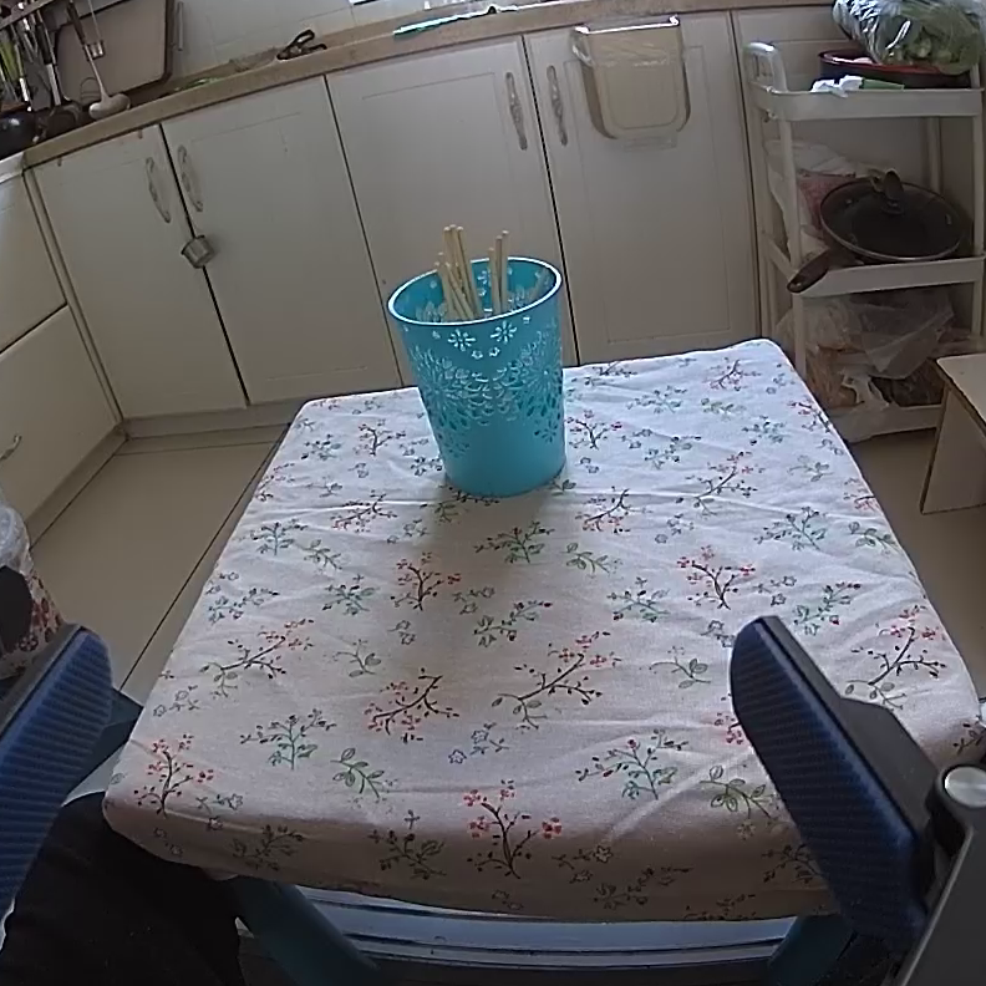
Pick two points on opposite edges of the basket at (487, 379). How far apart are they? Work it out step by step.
Real size ≈ 10.6 cm
Edge pixels: (419, 392), (560, 368)
Apparent size = √((560 - 419)² + (392 - 368)²) = 143 px
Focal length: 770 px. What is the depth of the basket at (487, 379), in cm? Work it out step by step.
Depth = focal length · real size / apparent size = 770 · 10.6 / 143 = 57.1 cm
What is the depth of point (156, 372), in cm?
169.8
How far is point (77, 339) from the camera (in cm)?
164.9
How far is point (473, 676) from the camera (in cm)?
44.0
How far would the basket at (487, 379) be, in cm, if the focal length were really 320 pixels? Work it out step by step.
Depth = focal length · real size / apparent size = 320 · 10.6 / 143 = 23.7 cm
